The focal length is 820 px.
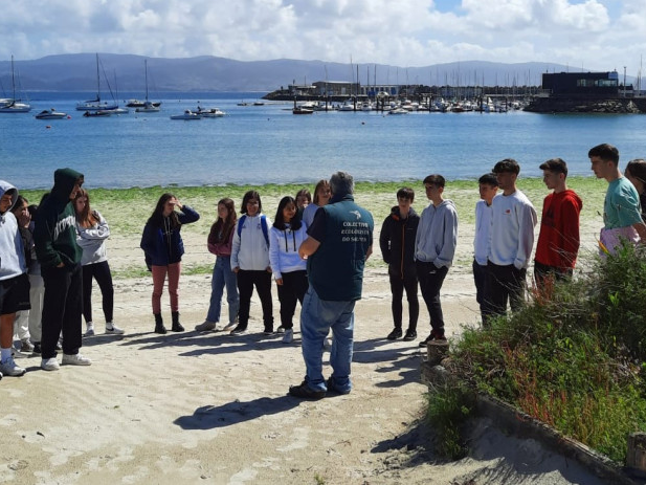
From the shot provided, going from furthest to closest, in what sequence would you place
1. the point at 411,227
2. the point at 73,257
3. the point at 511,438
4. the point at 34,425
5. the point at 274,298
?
1. the point at 274,298
2. the point at 411,227
3. the point at 73,257
4. the point at 34,425
5. the point at 511,438

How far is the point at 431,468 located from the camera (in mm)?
5847

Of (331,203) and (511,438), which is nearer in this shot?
(511,438)

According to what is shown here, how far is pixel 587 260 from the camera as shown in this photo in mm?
7384

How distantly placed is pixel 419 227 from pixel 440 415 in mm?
3294

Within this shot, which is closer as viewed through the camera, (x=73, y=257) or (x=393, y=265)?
(x=73, y=257)

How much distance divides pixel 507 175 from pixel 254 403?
327cm

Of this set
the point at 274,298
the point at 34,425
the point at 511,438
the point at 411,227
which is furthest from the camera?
the point at 274,298

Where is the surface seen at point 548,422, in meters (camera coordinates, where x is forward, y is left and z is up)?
(5.56, -1.52, -1.21)

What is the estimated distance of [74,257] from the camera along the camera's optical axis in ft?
26.7

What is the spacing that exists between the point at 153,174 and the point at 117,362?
35172 millimetres

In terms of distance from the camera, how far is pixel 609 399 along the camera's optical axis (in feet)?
18.2

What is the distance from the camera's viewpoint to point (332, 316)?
7321 mm

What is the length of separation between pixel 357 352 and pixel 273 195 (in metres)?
19.6

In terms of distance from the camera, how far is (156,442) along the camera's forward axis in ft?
21.5

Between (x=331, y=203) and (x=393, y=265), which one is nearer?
(x=331, y=203)

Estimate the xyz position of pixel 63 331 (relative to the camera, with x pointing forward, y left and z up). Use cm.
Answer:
(840, 265, -91)

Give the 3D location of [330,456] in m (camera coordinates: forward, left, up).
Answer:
(6.29, -0.06, -1.63)

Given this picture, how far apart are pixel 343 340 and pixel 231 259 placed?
2887mm

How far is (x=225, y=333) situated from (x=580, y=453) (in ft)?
19.5

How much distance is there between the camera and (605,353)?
6.15 meters

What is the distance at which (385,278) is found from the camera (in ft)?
45.5

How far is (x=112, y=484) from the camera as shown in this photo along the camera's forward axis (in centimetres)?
585
